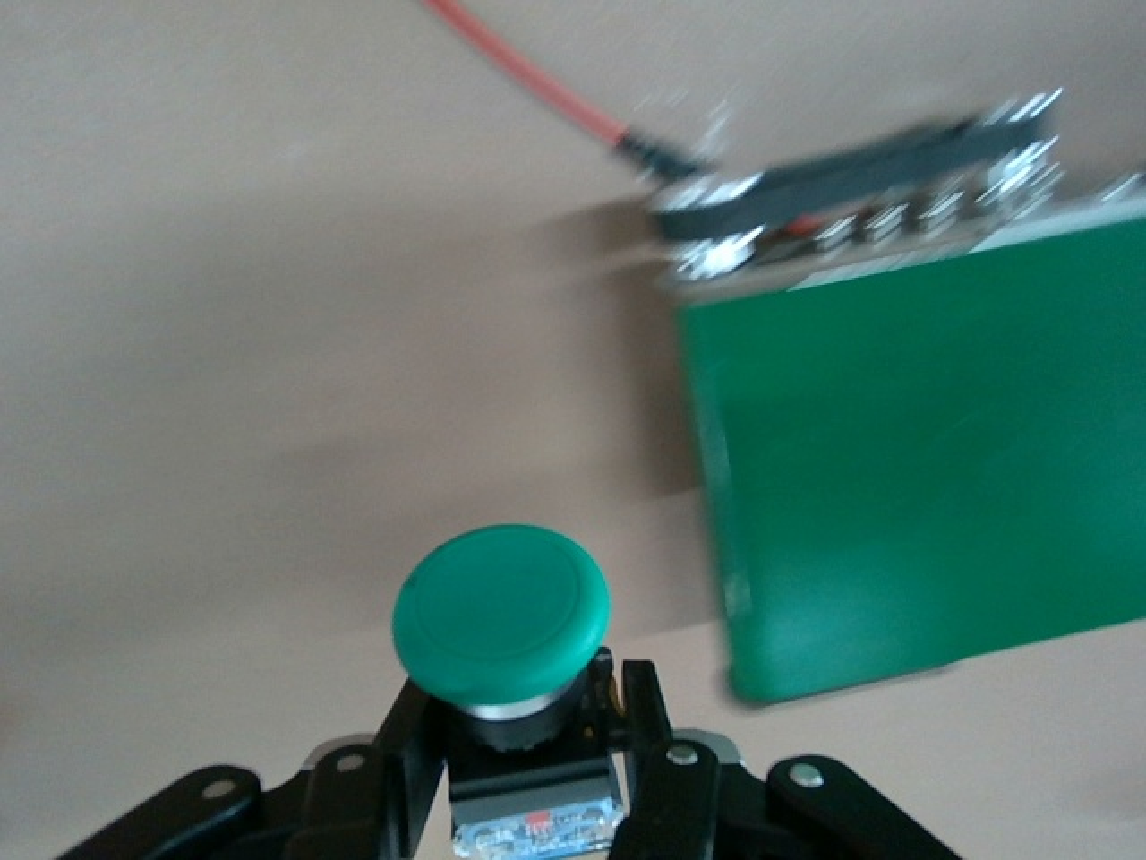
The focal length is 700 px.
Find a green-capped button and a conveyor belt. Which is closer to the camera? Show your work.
Green-capped button: pixel (500, 615), depth: about 12.2 cm
Conveyor belt: pixel (915, 484), depth: about 21.0 cm
Depths: 12.2 < 21.0
Answer: green-capped button
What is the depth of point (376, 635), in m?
0.300
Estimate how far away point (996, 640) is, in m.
0.240
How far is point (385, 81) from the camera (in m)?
0.210
